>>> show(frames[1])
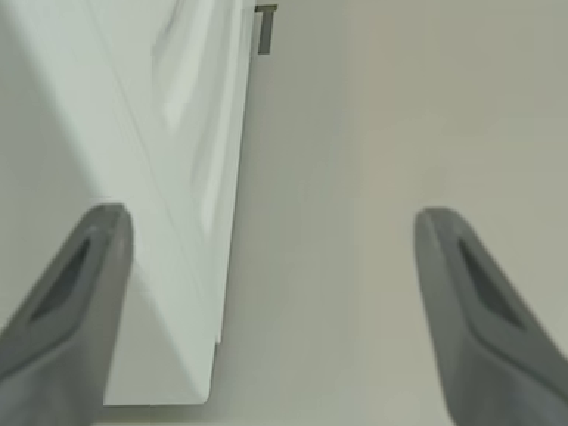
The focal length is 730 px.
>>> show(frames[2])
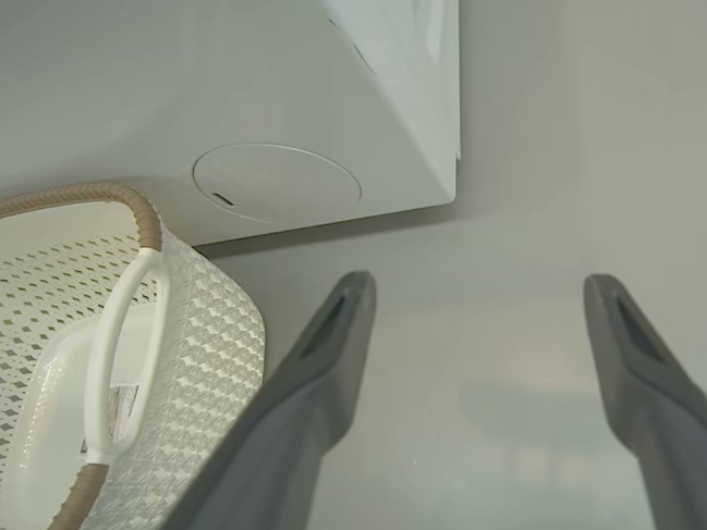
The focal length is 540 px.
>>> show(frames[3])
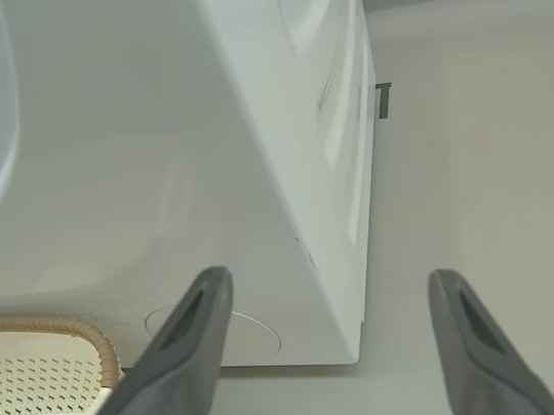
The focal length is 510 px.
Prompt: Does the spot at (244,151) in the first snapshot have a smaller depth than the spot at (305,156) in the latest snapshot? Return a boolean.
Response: False

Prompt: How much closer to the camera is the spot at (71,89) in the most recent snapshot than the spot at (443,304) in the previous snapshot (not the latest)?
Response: 15.5 centimetres

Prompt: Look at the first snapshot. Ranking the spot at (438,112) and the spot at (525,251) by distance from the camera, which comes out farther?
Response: The spot at (438,112)

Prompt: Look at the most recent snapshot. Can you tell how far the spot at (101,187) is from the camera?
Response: ~29.9 centimetres

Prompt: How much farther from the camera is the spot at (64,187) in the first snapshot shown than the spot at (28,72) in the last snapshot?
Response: 4.2 centimetres

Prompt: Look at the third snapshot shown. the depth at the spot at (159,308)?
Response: ~39.3 centimetres

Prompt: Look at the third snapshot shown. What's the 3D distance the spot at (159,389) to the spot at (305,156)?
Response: ~26.5 centimetres

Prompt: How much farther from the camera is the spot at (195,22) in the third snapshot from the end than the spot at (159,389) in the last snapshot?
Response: 40.5 centimetres

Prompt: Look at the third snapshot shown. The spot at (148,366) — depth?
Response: ~8.3 centimetres

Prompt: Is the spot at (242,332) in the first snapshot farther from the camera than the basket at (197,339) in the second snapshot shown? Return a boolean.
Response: True

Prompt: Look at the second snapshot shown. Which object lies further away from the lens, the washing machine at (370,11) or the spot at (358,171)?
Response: The spot at (358,171)

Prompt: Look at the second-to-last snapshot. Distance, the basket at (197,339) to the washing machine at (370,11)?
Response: ~22.4 centimetres

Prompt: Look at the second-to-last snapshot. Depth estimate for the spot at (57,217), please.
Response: ~41.9 centimetres

